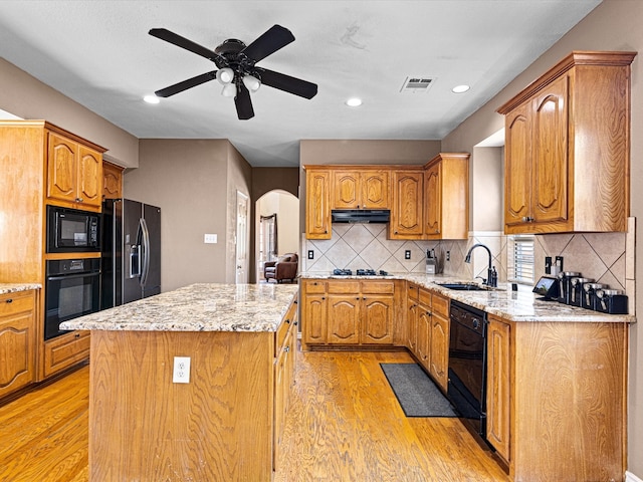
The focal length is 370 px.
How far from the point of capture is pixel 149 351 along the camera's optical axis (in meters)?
1.72

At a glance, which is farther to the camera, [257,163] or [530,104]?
[257,163]

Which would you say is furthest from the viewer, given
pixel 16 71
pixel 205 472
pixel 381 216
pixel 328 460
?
pixel 381 216

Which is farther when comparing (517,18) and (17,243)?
(17,243)

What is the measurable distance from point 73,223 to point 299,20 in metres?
2.66

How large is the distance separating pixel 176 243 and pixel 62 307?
1765 mm

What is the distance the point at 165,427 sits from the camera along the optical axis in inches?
67.1

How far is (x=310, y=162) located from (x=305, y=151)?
16cm

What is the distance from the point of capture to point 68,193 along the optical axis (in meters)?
3.31

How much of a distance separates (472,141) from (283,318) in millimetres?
2953

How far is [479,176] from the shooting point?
12.5ft

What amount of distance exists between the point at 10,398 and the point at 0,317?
67 cm

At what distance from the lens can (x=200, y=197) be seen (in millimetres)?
4891

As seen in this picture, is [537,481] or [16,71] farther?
[16,71]

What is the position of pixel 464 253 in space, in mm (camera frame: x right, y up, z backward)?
(1555, -136, -4047)

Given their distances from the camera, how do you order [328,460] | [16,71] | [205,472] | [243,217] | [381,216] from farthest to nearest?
1. [243,217]
2. [381,216]
3. [16,71]
4. [328,460]
5. [205,472]

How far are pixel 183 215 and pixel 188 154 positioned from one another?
2.67 feet

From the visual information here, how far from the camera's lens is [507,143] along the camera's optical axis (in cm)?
255

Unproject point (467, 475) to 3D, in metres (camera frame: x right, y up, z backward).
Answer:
(0.79, -1.26, -2.01)

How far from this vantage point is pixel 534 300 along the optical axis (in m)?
2.37

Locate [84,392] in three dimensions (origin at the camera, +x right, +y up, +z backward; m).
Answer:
(-1.93, -1.23, -3.04)

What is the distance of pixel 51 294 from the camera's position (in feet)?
10.2

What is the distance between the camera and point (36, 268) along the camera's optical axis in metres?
3.01
